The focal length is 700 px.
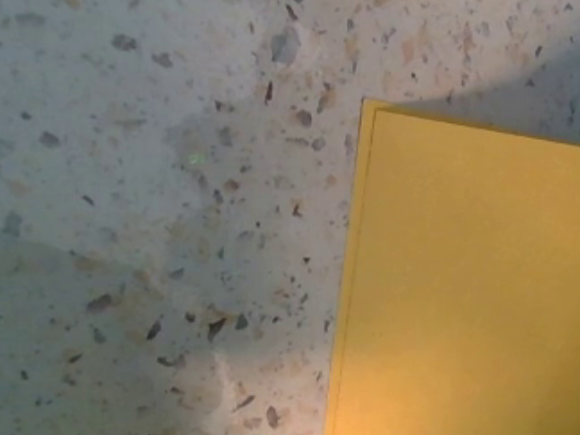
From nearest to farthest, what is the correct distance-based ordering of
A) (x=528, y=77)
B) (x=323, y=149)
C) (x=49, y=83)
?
(x=49, y=83), (x=323, y=149), (x=528, y=77)

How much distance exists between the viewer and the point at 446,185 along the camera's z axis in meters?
0.11

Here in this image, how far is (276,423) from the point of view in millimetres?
107

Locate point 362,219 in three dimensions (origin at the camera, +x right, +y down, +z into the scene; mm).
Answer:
(12, 0, 112)

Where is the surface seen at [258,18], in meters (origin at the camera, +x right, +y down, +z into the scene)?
(-0.004, -0.026, 0.097)

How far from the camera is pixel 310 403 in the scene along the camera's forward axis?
0.365 ft

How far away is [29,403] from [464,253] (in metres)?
0.07

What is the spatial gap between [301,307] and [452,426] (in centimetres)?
3.7

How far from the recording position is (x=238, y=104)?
3.80 inches

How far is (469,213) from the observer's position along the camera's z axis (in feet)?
0.37

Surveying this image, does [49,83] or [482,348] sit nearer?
[49,83]

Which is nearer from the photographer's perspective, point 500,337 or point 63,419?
point 63,419

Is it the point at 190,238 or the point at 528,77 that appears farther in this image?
the point at 528,77

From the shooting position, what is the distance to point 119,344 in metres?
0.09

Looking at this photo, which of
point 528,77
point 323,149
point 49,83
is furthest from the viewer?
point 528,77

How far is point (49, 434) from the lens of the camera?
8.7 cm

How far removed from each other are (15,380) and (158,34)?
4.4cm

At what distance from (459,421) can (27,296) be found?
0.07 meters

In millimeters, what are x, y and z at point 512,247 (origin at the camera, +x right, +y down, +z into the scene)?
(37, 5, 113)

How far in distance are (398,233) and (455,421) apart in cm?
3.6

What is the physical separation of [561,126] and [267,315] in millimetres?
77

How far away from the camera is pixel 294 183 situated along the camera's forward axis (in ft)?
0.34

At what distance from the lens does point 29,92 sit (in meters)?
0.08
